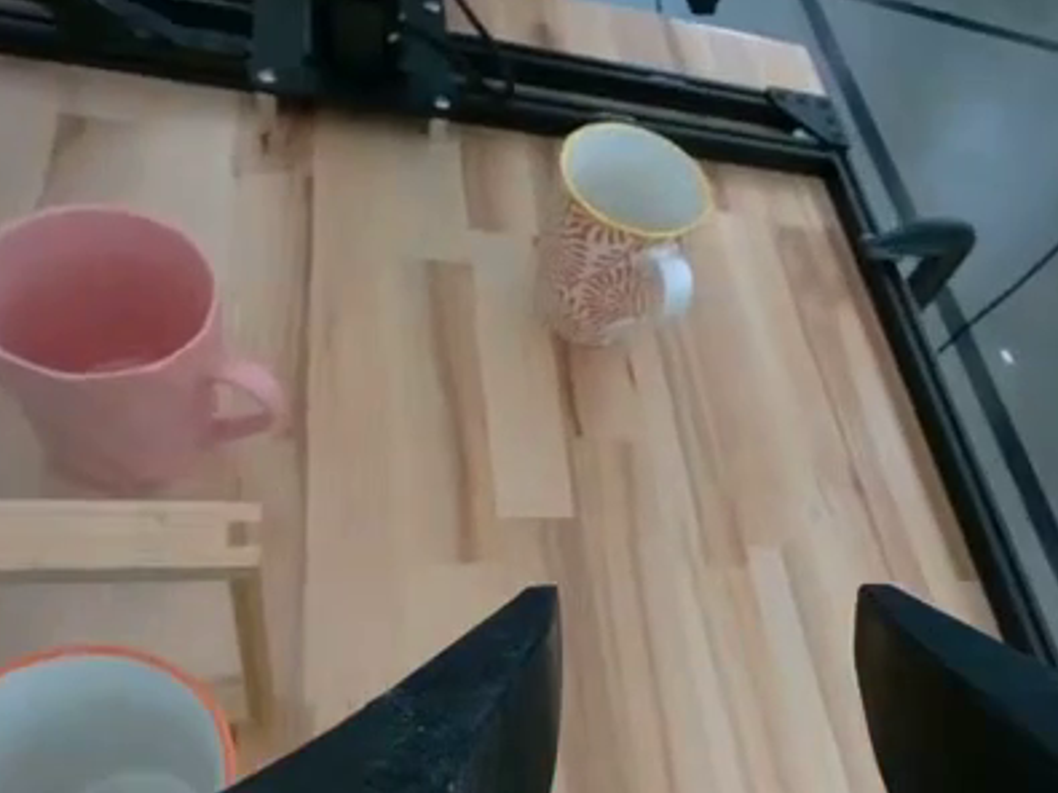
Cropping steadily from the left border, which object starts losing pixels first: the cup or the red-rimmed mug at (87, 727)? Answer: the red-rimmed mug
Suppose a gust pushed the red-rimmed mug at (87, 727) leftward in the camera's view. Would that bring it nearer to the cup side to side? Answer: no
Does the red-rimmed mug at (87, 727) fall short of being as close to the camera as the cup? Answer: no
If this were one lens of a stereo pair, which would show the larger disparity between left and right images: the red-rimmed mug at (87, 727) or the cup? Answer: the red-rimmed mug
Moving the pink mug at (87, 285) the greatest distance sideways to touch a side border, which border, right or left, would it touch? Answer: right
